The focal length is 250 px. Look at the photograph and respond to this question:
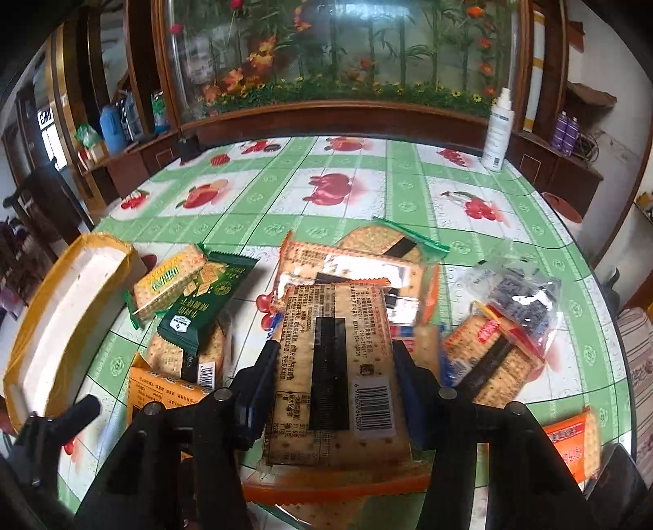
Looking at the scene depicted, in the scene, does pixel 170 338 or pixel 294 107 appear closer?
pixel 170 338

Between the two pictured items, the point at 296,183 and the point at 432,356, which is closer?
the point at 432,356

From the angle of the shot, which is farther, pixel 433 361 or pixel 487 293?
pixel 487 293

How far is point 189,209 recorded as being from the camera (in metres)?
0.32

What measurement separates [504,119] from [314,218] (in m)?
0.39

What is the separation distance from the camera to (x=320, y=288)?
143 mm

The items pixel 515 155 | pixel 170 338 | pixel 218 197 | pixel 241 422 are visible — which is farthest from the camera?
pixel 515 155

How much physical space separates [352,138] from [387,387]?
0.50 metres

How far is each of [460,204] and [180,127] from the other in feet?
4.75

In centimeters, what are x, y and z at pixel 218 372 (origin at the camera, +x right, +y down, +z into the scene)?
(-7.5, 6.0, 14.4)

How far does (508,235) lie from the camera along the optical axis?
25.3 centimetres

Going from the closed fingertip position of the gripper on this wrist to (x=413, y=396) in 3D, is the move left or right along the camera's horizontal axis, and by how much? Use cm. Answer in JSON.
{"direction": "right", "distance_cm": 2.7}

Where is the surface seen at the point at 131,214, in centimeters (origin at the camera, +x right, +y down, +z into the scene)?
(-37.0, -12.1, 33.9)

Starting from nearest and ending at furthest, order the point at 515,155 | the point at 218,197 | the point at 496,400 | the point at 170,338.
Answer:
the point at 496,400, the point at 170,338, the point at 218,197, the point at 515,155

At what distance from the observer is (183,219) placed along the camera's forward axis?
300 millimetres

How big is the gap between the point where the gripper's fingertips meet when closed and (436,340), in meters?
0.06

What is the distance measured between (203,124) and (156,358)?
133.7 cm

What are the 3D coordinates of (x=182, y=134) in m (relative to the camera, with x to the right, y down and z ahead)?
(-0.836, -0.814, 1.033)

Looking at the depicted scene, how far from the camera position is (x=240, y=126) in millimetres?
1015

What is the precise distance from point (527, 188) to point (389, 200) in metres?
0.28

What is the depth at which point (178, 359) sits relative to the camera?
15.1 cm

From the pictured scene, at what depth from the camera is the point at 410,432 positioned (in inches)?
2.98

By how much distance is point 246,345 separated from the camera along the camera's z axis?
17.5cm

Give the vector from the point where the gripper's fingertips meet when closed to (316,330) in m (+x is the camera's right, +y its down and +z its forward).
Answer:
(-0.009, -0.012, -0.008)

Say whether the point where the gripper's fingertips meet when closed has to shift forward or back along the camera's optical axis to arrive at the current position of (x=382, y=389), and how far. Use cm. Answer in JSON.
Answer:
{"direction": "back", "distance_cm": 3.5}

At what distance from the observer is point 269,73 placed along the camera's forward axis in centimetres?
85.8

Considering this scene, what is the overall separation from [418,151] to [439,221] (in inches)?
9.41
